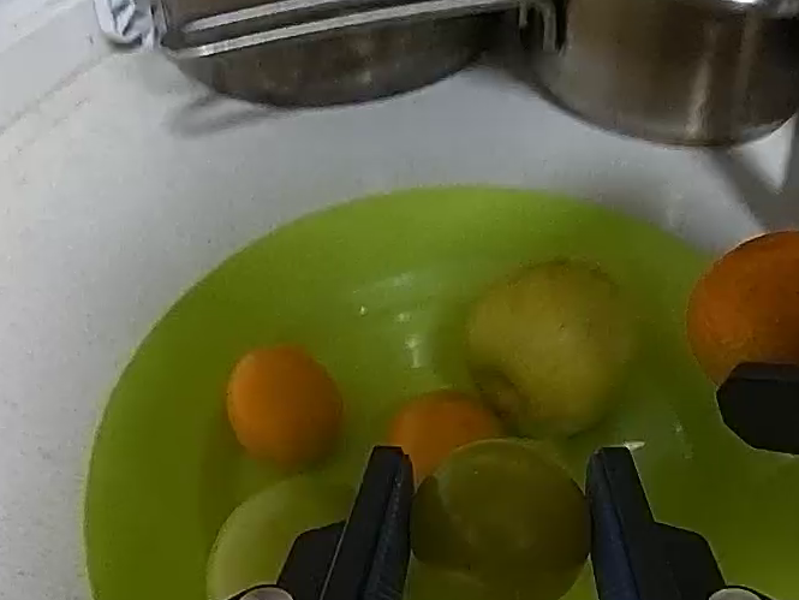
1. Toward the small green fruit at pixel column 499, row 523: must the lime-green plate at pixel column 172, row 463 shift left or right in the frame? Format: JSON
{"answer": "right"}
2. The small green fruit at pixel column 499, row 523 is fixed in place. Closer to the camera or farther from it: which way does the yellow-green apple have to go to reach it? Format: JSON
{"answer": "closer"}
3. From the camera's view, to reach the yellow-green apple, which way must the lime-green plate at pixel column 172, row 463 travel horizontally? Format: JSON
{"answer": "right"}
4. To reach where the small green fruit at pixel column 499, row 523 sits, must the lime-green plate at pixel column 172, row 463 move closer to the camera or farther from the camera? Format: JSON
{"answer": "closer"}
